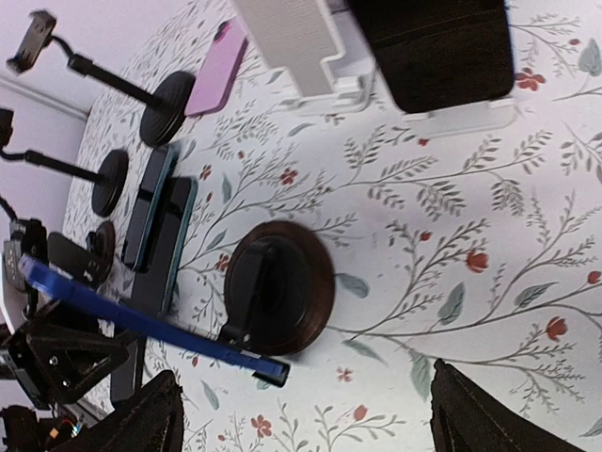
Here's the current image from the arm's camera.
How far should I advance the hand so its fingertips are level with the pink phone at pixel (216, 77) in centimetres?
29.5 cm along the approach axis.

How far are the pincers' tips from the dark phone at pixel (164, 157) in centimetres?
30.3 cm, roughly.

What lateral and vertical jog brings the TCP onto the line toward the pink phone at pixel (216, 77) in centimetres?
Move the gripper 9.4 cm to the left and 9.6 cm up.

